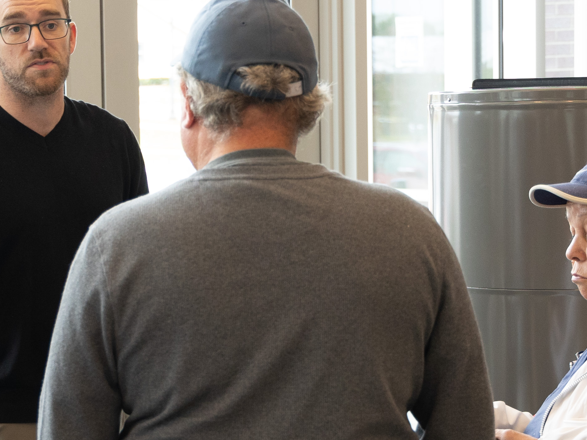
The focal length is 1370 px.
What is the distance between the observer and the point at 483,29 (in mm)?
5622

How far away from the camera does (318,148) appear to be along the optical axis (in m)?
4.74

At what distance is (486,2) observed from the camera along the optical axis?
18.5 ft

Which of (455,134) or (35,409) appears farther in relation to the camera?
(455,134)

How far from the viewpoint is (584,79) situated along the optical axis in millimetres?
3308

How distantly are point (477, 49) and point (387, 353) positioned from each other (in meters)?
4.24

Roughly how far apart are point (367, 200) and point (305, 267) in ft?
0.40

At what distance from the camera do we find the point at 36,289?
2696 mm

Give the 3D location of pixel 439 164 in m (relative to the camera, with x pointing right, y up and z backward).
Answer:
(0.36, 0.14, -3.43)

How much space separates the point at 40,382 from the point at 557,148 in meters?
1.33

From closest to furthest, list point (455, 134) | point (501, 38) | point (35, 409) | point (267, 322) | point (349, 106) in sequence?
point (267, 322) → point (35, 409) → point (455, 134) → point (349, 106) → point (501, 38)

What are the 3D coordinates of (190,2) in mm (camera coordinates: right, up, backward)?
(-337, 709, -4475)

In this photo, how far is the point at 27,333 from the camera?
2.70 m

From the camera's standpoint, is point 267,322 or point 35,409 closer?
point 267,322

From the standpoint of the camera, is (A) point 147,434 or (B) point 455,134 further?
(B) point 455,134

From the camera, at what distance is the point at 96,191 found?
2828mm

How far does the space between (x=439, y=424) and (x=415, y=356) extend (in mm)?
122

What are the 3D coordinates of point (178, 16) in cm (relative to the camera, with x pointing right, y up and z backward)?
(-37, 66, -443)

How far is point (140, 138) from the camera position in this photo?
14.2 ft

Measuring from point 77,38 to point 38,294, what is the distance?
1.58 meters

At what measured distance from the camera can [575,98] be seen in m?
3.25

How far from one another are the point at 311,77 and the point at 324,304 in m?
0.28

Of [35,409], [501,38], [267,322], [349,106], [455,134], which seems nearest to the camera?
[267,322]
